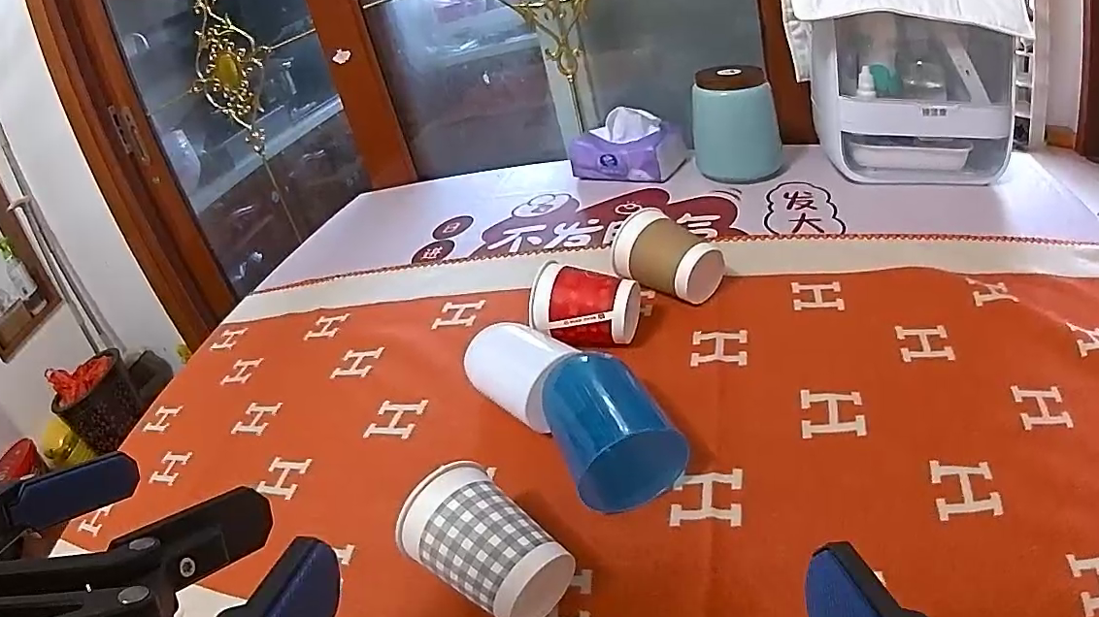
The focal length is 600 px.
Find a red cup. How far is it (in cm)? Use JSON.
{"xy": [574, 306], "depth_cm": 48.4}
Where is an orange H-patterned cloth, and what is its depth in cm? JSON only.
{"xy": [1006, 419], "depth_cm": 35.2}
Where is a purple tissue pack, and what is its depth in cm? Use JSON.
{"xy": [633, 148], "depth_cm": 74.5}
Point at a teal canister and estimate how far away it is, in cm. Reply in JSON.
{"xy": [736, 135], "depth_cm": 67.3}
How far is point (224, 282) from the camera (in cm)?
131.9
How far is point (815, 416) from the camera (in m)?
0.403
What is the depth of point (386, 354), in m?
0.580
